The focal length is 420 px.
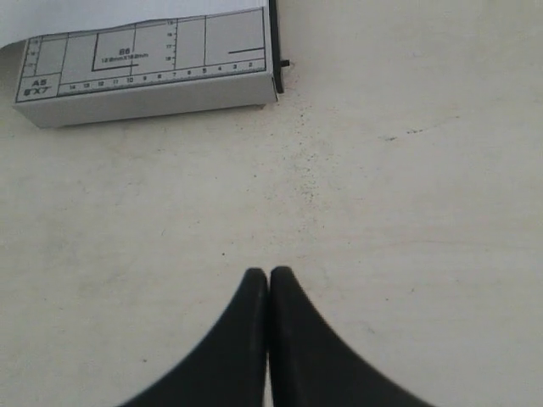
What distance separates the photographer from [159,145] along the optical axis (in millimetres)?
299

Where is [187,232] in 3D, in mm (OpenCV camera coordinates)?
(-53, 30, 270)

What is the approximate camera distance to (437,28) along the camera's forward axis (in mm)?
301

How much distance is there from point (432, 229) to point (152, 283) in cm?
17.2

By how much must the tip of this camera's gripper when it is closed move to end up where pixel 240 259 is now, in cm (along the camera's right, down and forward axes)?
(-1.8, 1.3, 13.7)

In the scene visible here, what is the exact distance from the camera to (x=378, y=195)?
0.260 m

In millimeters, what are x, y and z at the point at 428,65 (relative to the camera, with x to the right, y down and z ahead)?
(109, -83, 290)

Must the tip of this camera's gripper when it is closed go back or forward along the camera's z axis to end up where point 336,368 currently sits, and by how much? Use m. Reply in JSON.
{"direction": "back", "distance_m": 0.050}

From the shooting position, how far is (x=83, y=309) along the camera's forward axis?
261 millimetres

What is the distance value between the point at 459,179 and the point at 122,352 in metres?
0.226

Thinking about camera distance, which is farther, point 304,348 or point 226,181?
point 226,181

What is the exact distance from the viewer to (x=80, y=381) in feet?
0.802

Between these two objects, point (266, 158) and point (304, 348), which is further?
point (266, 158)

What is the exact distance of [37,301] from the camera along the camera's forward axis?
0.879 ft

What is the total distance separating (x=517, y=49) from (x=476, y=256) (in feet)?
0.486

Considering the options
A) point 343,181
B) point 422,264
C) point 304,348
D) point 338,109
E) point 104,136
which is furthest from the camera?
point 104,136

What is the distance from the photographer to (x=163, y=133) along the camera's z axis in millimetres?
302

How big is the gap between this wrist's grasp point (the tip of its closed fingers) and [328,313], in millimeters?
128

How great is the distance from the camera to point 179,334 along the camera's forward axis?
0.246 m

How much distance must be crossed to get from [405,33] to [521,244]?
0.163m

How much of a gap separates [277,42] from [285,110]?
0.149 feet

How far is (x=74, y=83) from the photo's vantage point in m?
0.283

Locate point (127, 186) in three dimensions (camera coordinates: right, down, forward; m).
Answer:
(-0.099, 0.001, 0.290)

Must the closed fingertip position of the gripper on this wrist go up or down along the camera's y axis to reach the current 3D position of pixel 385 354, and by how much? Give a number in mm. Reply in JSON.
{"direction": "down", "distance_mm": 58}

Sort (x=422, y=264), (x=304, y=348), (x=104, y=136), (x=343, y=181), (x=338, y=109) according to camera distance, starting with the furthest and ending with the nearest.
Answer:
(x=104, y=136), (x=338, y=109), (x=343, y=181), (x=422, y=264), (x=304, y=348)

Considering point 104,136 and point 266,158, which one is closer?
point 266,158

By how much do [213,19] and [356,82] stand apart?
0.354 ft
